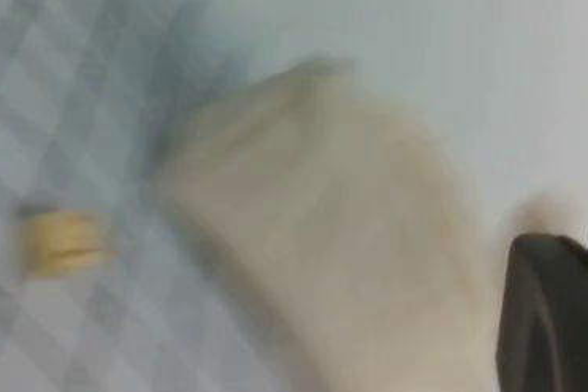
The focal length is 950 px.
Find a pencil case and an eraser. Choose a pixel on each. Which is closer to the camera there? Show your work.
Pencil case: at (341, 238), depth ≈ 45.8 cm
Eraser: at (61, 242), depth ≈ 35.9 cm
Compare the depths: 35.9 < 45.8
Closer to the camera: eraser
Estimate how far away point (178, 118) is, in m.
0.509
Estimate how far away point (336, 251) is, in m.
0.461
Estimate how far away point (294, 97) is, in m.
0.455
